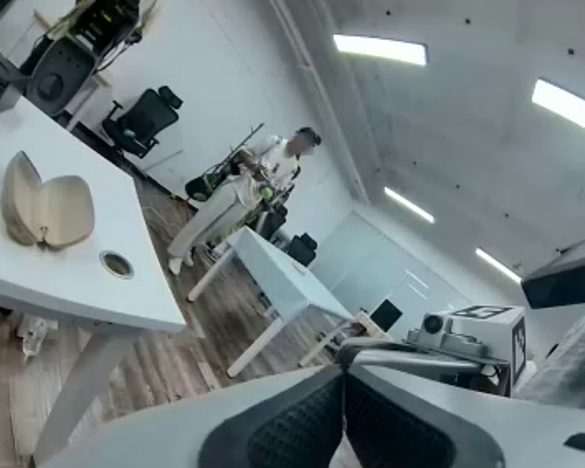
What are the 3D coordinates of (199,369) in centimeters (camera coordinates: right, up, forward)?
(-60.8, -83.1, 143.6)

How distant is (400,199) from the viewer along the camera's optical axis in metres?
4.412

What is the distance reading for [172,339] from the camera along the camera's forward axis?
149.2 centimetres

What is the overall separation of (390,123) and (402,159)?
909 mm

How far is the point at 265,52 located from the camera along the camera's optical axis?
326.3cm

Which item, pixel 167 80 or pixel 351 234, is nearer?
pixel 167 80

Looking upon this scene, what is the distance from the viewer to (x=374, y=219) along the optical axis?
18.248ft

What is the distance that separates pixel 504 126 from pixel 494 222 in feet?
6.892

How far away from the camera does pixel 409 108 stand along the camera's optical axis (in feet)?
11.275

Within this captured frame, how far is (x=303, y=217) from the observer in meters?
5.456

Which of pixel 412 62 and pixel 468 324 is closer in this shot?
pixel 468 324

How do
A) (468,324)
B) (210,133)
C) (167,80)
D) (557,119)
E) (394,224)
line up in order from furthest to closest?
(394,224) > (210,133) > (167,80) > (557,119) > (468,324)

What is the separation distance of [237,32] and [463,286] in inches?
222.91

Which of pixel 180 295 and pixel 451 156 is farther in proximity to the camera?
pixel 451 156

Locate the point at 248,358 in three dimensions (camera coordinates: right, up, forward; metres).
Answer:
(-0.300, -0.787, 1.511)

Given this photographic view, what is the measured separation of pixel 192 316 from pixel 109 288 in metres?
1.686

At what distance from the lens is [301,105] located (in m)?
4.084

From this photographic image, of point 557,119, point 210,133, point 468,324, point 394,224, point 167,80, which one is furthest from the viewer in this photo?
point 394,224

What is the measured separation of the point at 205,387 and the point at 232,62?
375.3cm

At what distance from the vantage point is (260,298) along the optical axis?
3330 mm

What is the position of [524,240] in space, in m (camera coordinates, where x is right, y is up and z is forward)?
(3.967, -0.073, 3.178)

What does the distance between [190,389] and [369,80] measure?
452.4 centimetres

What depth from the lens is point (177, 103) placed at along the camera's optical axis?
9.298 ft
